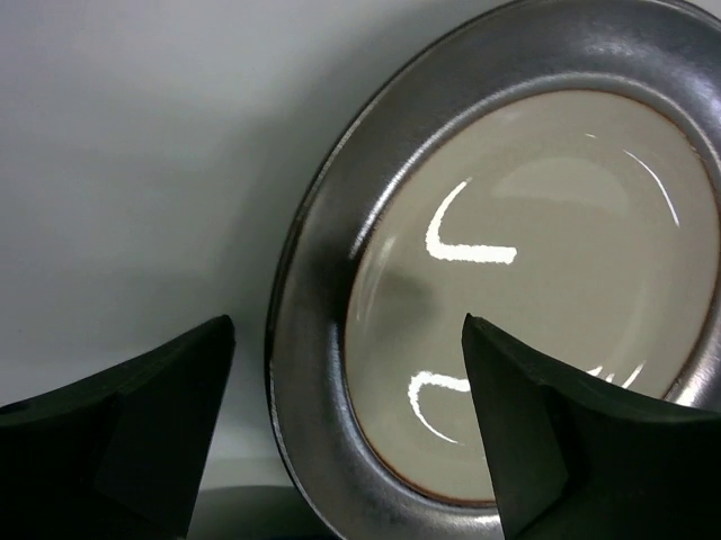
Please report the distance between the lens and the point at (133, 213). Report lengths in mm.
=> 131 mm
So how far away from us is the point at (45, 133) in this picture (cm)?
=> 12.0 cm
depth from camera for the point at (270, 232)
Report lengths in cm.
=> 14.2 cm
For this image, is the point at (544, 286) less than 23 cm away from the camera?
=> Yes
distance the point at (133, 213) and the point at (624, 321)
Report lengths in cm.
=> 19.7 cm
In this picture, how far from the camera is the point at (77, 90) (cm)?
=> 11.9 cm
